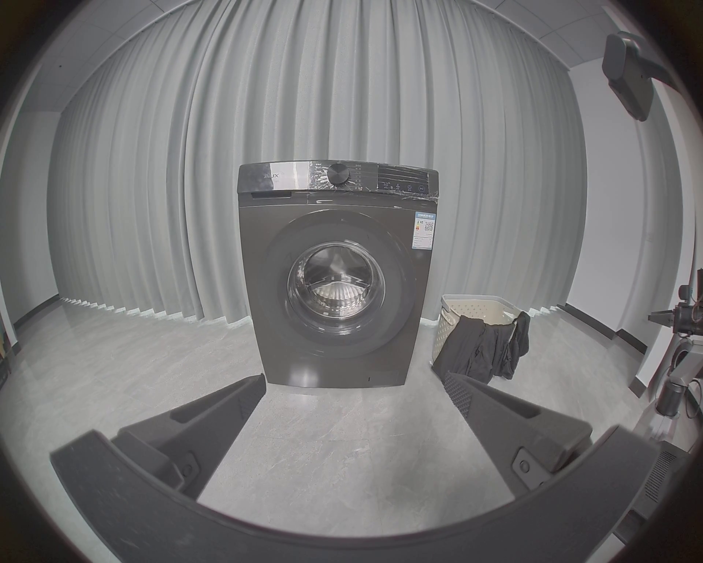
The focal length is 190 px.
[request] How far would I have to move to get from the spot at pixel (285, 197) to the spot at pixel (248, 210) in a straight line? Report lengths in cm. Return JSON.
[reply] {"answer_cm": 12.1}
[request] How far does the camera sit from the spot at pixel (248, 210)? Report lengths in cm. Return JSON.
[reply] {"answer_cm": 50.1}
[request] Looking at this photo, what's the depth of the spot at pixel (285, 197)? Report lengths in cm. Return JSON.
[reply] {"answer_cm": 49.2}
[request] what depth is the spot at pixel (308, 293) at
Report lengths in cm. Return JSON.
[reply] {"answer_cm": 62.1}
[request] Is the camera closer to the spot at pixel (443, 155) than to the spot at pixel (289, 426)? Return JSON.
[reply] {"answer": false}
[request] For the log: distance between the spot at pixel (308, 293) and the spot at pixel (338, 394)? Report lengths in cm. Return JSON.
[reply] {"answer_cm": 45.8}
